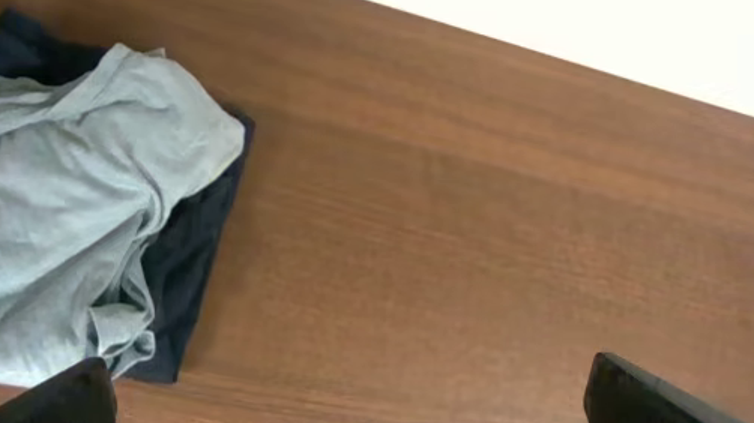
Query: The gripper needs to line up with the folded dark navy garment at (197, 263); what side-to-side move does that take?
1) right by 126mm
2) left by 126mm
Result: 2) left by 126mm
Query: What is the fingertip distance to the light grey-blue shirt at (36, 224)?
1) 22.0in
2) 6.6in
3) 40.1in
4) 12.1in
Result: 4) 12.1in
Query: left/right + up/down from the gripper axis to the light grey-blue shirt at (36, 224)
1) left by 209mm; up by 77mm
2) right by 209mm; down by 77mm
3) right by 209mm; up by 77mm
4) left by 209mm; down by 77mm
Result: 4) left by 209mm; down by 77mm
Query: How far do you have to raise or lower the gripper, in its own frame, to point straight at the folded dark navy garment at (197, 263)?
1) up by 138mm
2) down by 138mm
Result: 2) down by 138mm
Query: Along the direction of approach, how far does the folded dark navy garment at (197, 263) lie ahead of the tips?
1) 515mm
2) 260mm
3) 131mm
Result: 2) 260mm
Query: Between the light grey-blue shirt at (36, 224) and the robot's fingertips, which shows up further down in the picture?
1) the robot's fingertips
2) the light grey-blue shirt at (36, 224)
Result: 1) the robot's fingertips
